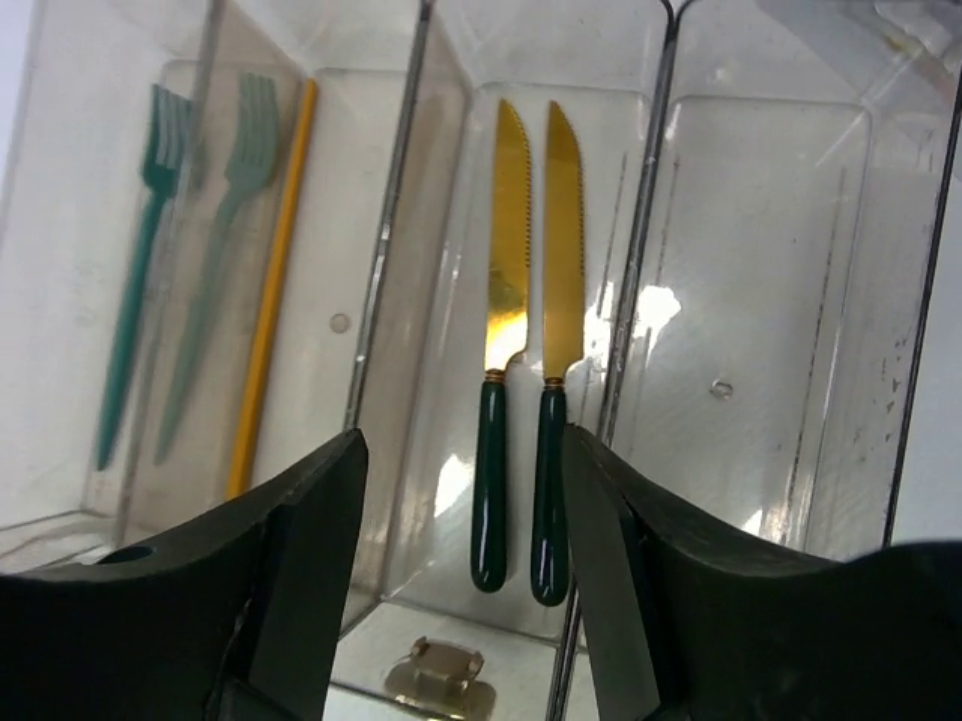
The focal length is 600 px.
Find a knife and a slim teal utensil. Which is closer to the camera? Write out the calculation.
Knife: pixel (505, 338), depth ≈ 23.6 cm
Slim teal utensil: pixel (169, 108), depth ≈ 26.5 cm
Comparison: 23.6 < 26.5
Answer: knife
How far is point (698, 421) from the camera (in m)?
0.223
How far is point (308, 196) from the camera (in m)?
0.262
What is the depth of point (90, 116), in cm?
29.4
